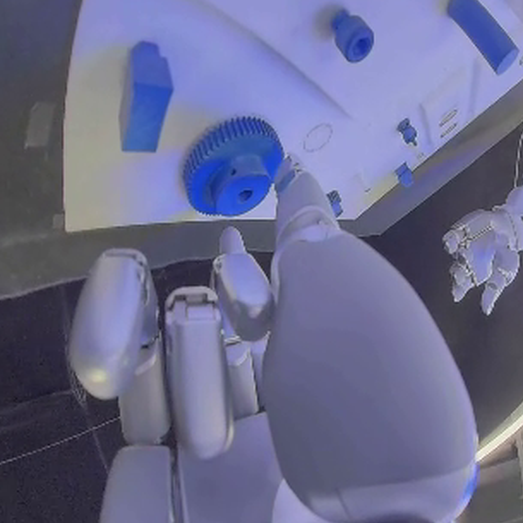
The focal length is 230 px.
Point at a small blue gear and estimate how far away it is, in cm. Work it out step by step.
Position in the image: (232, 168)
Edges: (208, 214), (255, 119)
Size in pixels = sqrt((255 - 208)**2 + (214 - 119)**2) = 106 px
True size ~ 5.2 cm
Depth = focal length * true size / size in pixels = 230 * 5.2 / 106 = 11.3 cm
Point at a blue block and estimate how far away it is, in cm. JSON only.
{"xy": [150, 88], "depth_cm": 4.7}
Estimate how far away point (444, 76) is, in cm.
14.6
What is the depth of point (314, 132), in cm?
14.9
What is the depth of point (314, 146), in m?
0.16
